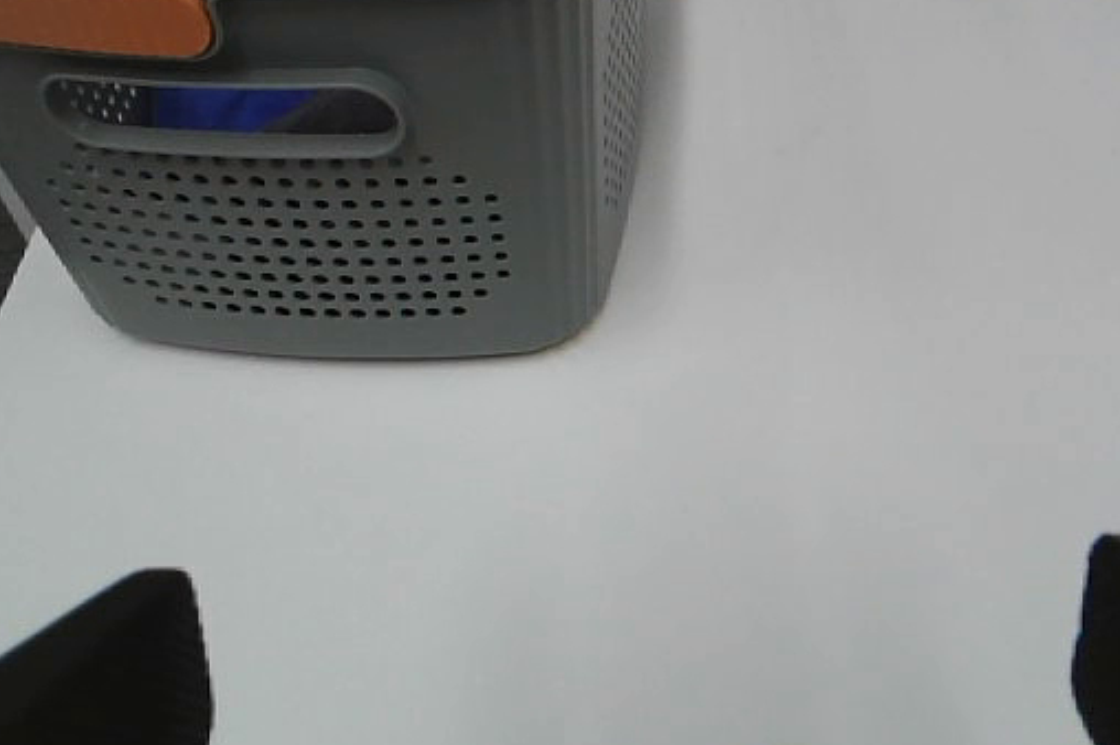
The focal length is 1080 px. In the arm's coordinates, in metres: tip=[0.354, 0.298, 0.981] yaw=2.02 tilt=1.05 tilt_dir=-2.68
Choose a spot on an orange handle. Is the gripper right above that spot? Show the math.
Orange handle: pixel (62, 5)
Going straight down, the gripper lands: below the picture
Gap right in the picture ≈ -0.171 m
Gap up in the picture ≈ 0.235 m
Picture right, in the arm's axes = (cos(yaw), sin(yaw)) = (cos(2.02), sin(2.02)) = (-0.434, 0.901)
Picture up, in the arm's axes = (-sin(yaw), cos(yaw)) = (-0.901, -0.434)
Move = gap right × picture right + gap up × picture up = -0.171 × (-0.434, 0.901) + 0.235 × (-0.901, -0.434) = (-0.138, -0.256) m
Goal = tip + move = (0.354, 0.298) + (-0.138, -0.256) = (0.216, 0.042) m
Distance to move = √((-0.138)² + (-0.256)²) = 0.291 m
Lined up (within 0.02 m)? 0.291 ≥ 0.02, so no
